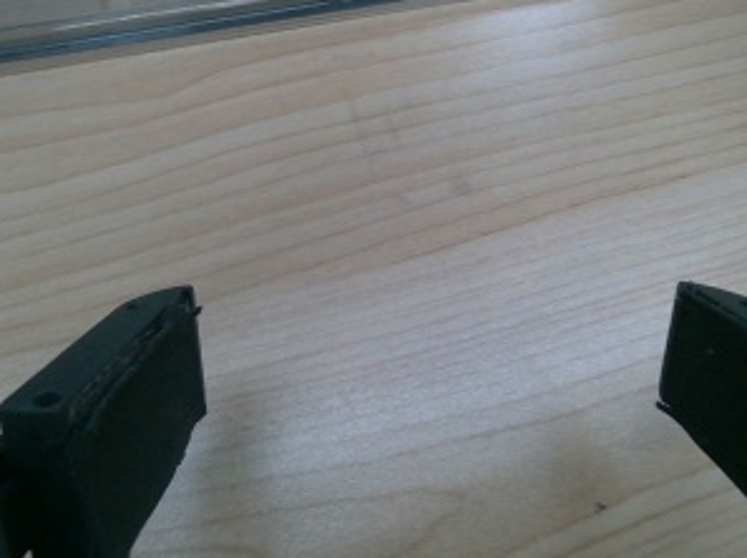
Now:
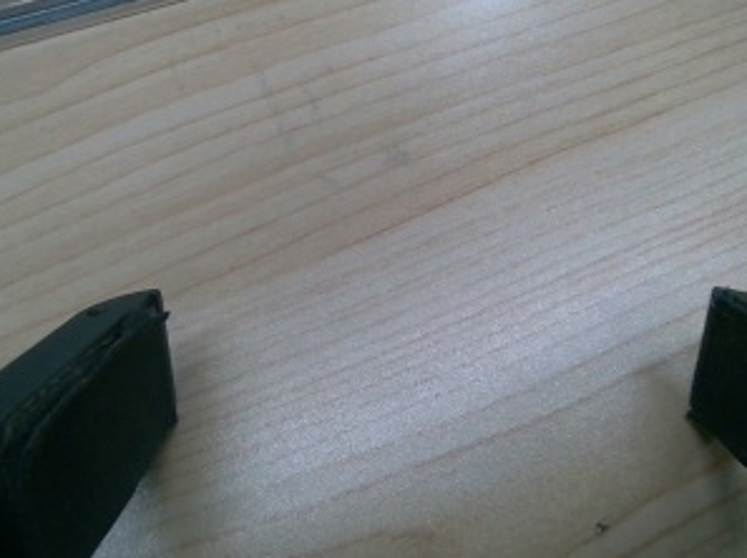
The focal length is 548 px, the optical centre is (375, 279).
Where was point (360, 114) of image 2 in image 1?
[433, 146]
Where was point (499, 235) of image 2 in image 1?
[540, 262]
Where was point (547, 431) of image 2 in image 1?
[564, 425]
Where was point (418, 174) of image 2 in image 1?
[478, 204]
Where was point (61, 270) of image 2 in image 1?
[177, 247]
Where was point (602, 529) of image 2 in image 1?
[600, 507]
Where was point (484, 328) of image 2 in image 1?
[521, 337]
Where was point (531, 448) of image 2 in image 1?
[551, 438]
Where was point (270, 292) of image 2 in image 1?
[348, 287]
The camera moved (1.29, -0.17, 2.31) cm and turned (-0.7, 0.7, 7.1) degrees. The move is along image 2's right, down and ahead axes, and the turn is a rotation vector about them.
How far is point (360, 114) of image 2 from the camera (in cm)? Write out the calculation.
Same point in image 1: (433, 146)
Lens distortion: small
Without the rotation = (433, 146) rotated by (0.7, -0.7, -7.1) degrees = (409, 133)
Shift in x = 409 - 360 = 49 px
Pixels from centre = 409 - 375 = 34 px
Depth = (focal length × move right - pixels from centre × move ahead) / shift = (548 × 1.29 - 34 × 2.31) / 49 = (706.92 - 78.54) / 49 = 628.38 / 49 = 12.8 cm
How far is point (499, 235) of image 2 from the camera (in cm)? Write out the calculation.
Same point in image 1: (540, 262)
Lens distortion: small
Without the rotation = (540, 262) rotated by (0.7, -0.7, -7.1) degrees = (529, 236)
Shift in x = 529 - 499 = 30 px
Pixels from centre = 529 - 375 = 154 px
Depth = (focal length × move right - pixels from centre × move ahead) / shift = (548 × 1.29 - 154 × 2.31) / 30 = (706.92 - 355.74) / 30 = 351.18 / 30 = 11.7 cm
